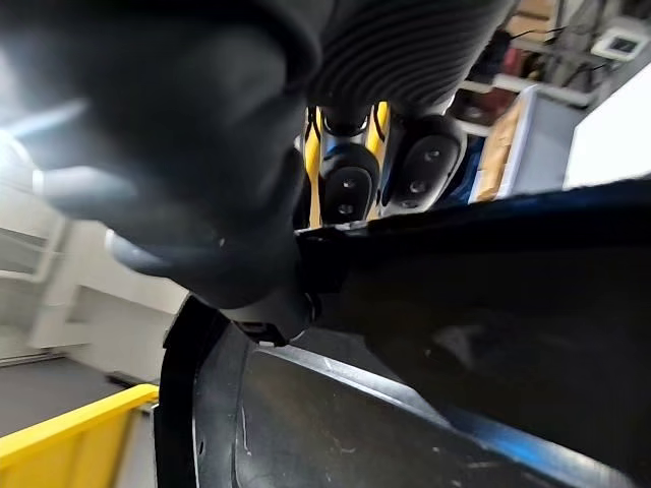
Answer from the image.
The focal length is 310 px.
Query: Taking 1.6 in as the threshold, is the spot at pixel (627, 439) beyond it from the camera?
Result: yes
Query: The spot at pixel (614, 375) or the spot at pixel (307, 182), farther from camera?
Result: spot at pixel (307, 182)
Query: Please report the distance between the lens and the spot at pixel (492, 391). In inches, please. Round it. Just the number.
Result: 3
Query: does the housing at pixel (407, 408) exceed 9 in in distance from the camera
Result: no
Query: Depth to the spot at pixel (427, 422), please. In inches, please. Round it. Just the number.
Result: 4
Query: Report the point-to-point distance between the housing at pixel (407, 408) and the spot at pixel (440, 158). In inches, please. Round it. Just the number.
Result: 3
Query: how far away is the spot at pixel (440, 158) from the camera in this shot
In inches, please. Round it. Just the number.
Result: 4
